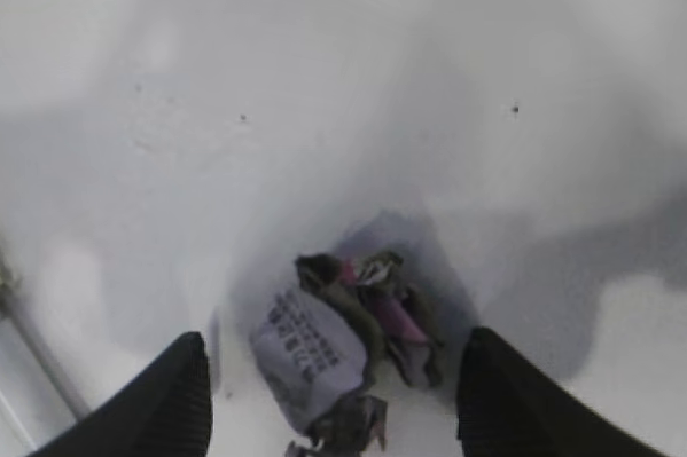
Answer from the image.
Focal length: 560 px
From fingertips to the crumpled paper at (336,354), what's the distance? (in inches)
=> 0.9 inches away.
